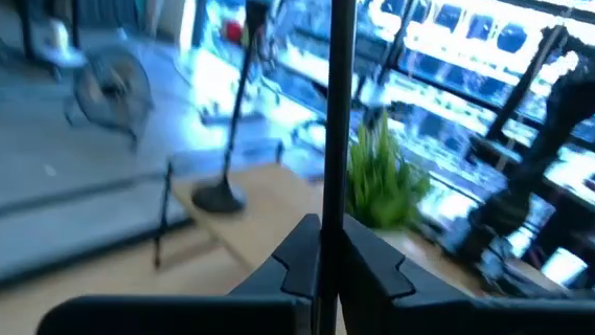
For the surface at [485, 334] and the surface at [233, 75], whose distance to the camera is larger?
the surface at [233, 75]
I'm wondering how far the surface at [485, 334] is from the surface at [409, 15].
3.84m
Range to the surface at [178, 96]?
3.30m
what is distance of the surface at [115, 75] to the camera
2.24m
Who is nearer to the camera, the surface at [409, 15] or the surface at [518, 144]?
the surface at [518, 144]
